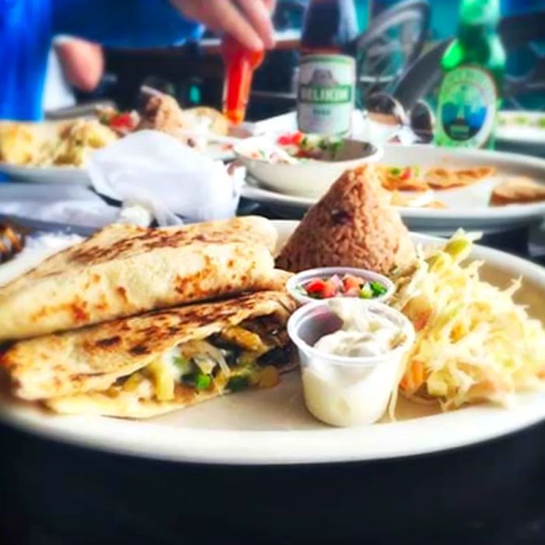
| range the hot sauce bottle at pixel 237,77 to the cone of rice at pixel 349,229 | 23 inches |
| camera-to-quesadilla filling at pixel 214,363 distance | 28 inches |
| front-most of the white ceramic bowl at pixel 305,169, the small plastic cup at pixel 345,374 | the small plastic cup |
